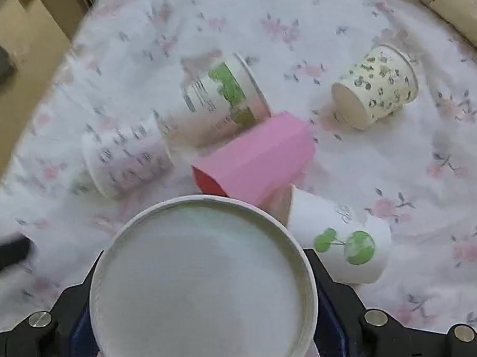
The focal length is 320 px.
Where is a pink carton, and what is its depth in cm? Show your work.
Pixel: (265, 159)
Opposite edges: (241, 136), (273, 191)
Apparent size = sqrt((273 - 241)^2 + (191 - 136)^2) = 64 px
Physical size: about 5.2 cm
Distance = focal length * physical size / apparent size = 320 * 5.2 / 64 = 26.0 cm
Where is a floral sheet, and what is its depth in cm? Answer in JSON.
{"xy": [466, 185], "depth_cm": 23.5}
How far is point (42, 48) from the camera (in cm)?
135.2
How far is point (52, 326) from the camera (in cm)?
7.2
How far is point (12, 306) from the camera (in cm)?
26.7
